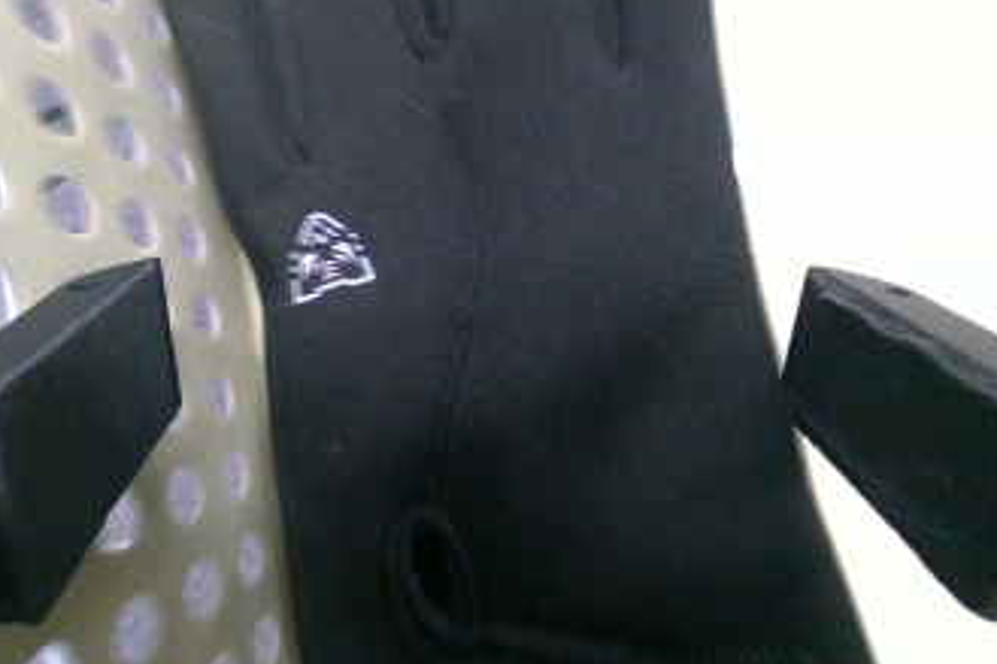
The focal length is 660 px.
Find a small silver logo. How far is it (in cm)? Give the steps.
Pixel: (331, 265)
Edge pixels: (310, 213), (333, 286)
Size in the image = √((333 - 310)² + (286 - 213)²) = 77 px
True size ≈ 1.2 cm
Depth = focal length · true size / size in the image = 660 · 1.2 / 77 = 10.3 cm
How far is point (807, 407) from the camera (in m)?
0.087
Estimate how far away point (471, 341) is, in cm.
10.3
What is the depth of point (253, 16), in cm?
11.5
